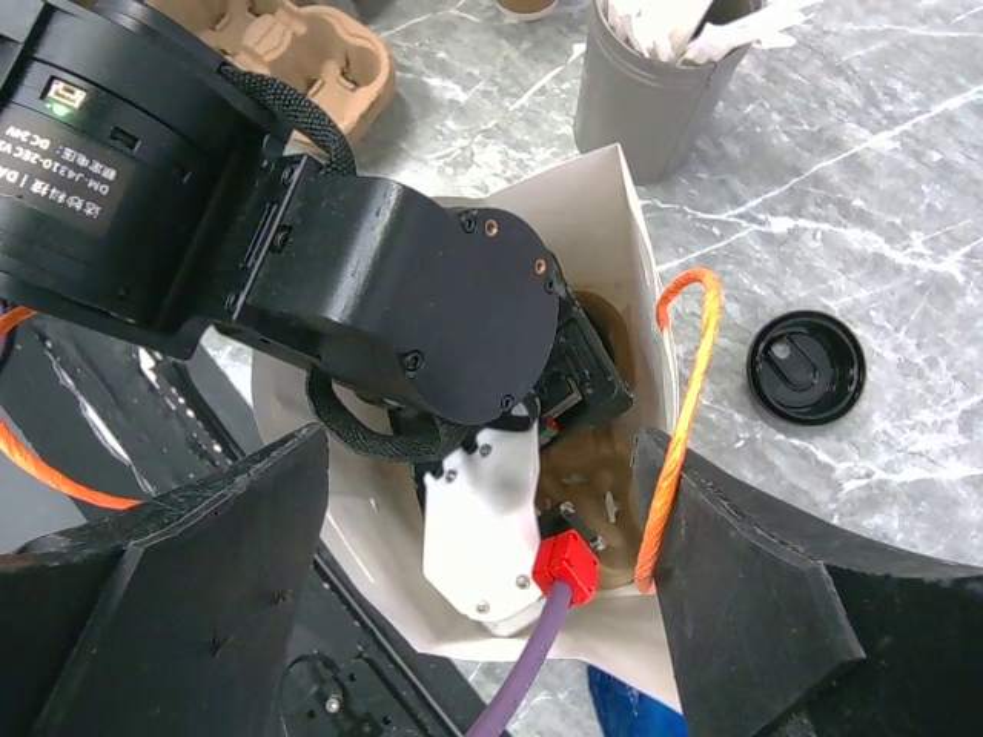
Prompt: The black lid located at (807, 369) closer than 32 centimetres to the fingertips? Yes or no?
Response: No

